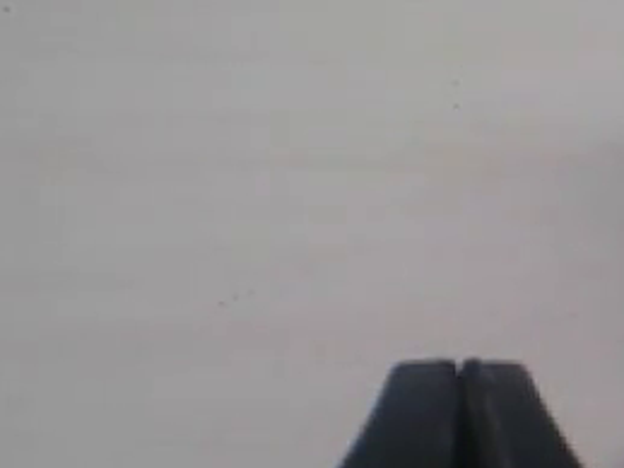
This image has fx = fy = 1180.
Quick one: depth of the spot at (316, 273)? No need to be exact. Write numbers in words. forty centimetres
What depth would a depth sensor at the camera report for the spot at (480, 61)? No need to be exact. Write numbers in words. fifty centimetres
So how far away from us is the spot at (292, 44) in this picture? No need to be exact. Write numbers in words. fifty-one centimetres
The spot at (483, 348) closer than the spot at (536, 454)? no
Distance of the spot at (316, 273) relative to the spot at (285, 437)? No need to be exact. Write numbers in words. seven centimetres
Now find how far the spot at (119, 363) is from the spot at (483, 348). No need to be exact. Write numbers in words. eleven centimetres
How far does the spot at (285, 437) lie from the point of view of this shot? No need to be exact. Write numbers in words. thirty-five centimetres
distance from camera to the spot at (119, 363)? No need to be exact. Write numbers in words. thirty-seven centimetres
